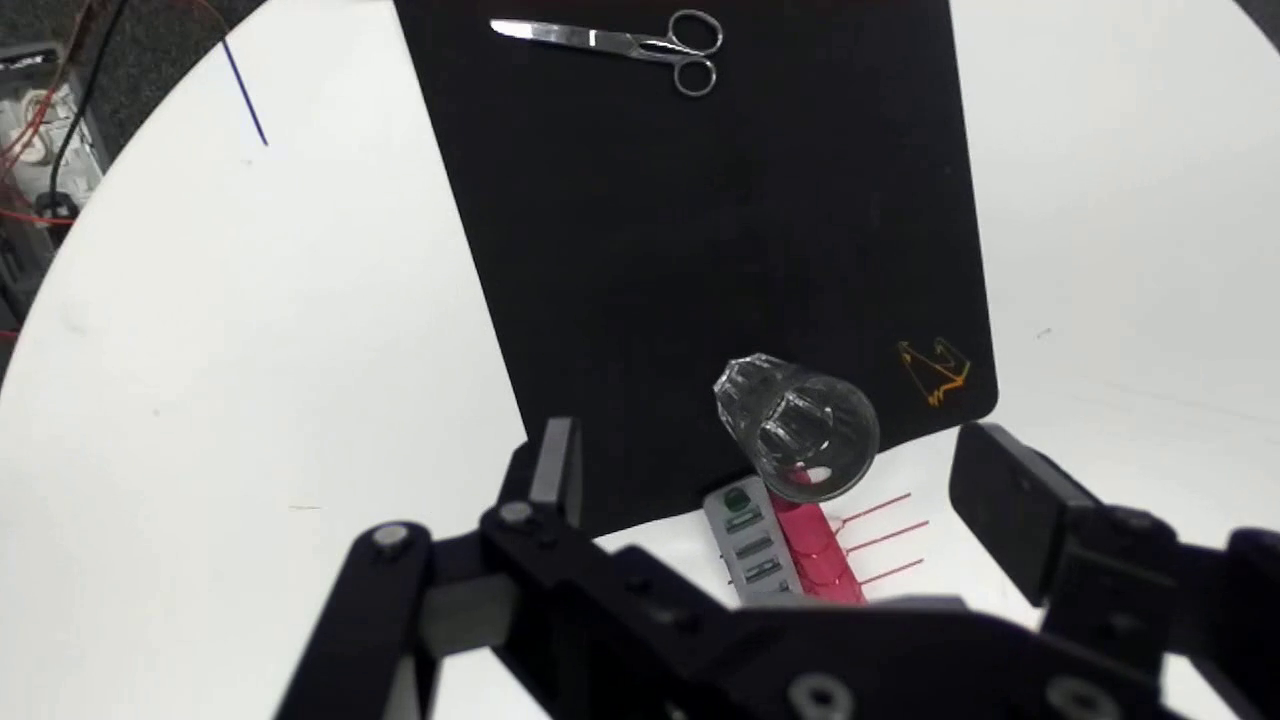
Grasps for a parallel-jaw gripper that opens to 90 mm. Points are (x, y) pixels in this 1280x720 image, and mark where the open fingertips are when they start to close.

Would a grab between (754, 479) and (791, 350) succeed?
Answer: Yes

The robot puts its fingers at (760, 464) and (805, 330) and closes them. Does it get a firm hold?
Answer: No

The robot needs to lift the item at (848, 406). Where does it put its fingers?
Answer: [[770, 495], [856, 381]]

